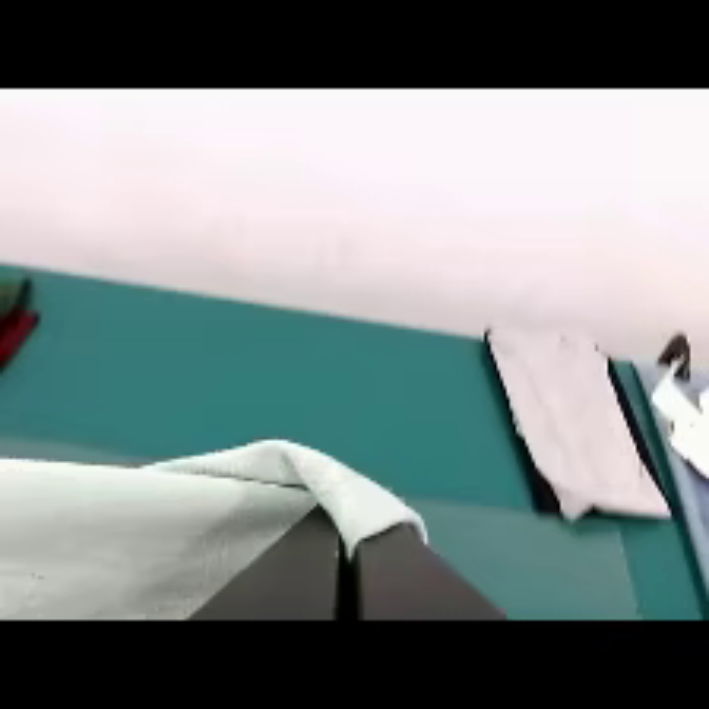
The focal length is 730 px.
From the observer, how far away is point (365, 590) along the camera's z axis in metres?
0.112

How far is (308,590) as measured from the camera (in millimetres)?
113

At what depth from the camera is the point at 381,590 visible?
0.113 metres

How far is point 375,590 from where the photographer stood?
115 millimetres

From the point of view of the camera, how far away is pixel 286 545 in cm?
13.0

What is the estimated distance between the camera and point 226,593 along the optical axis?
0.366 feet
